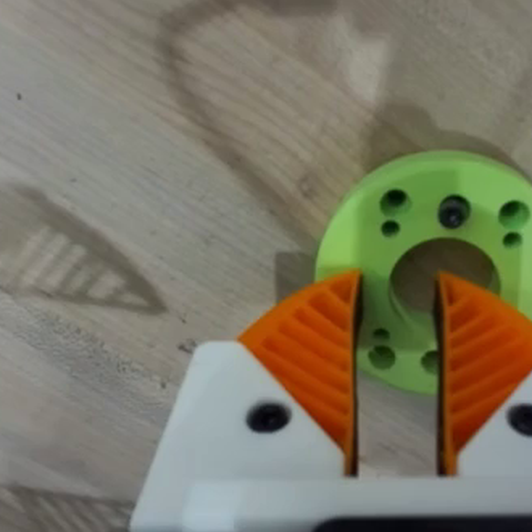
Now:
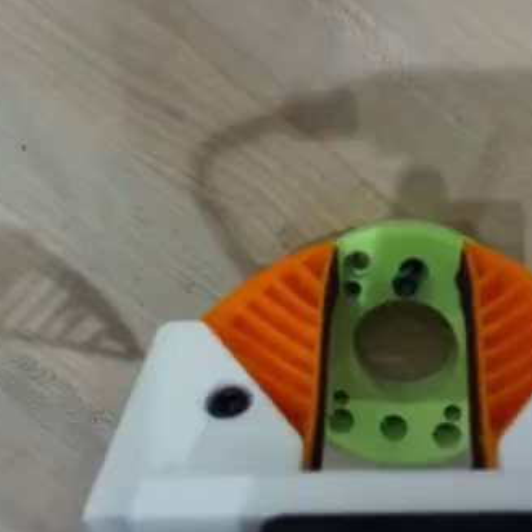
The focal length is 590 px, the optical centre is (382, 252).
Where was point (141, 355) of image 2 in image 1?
[164, 307]
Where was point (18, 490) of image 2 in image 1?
[55, 436]
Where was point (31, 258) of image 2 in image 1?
[41, 214]
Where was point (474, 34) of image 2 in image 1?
out of view
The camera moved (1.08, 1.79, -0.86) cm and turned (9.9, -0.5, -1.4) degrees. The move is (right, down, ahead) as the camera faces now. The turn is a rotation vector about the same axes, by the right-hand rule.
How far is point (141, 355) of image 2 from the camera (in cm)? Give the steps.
Match in image 1: (164, 307)
Lens distortion: small
Without the rotation = (164, 307) rotated by (-9.9, 0.5, 1.4) degrees = (161, 407)
Shift in y = 407 - 355 = 52 px
Pixels from centre = 407 - 252 = 155 px
Depth = (focal length × move down - pixels from centre × move ahead) / shift = (590 × 1.79 - 155 × (-0.86)) / 52 = (1056.1 - (-133.3)) / 52 = 1189.4 / 52 = 22.9 cm
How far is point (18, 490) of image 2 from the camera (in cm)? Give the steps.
Match in image 1: (55, 436)
Lens distortion: small
Without the rotation = (55, 436) rotated by (-9.9, 0.5, 1.4) degrees = (33, 545)
Shift in y = 545 - 490 = 55 px
Pixels from centre = 545 - 252 = 293 px
Depth = (focal length × move down - pixels from centre × move ahead) / shift = (590 × 1.79 - 293 × (-0.86)) / 55 = (1056.1 - (-251.98)) / 55 = 1308.08 / 55 = 23.8 cm
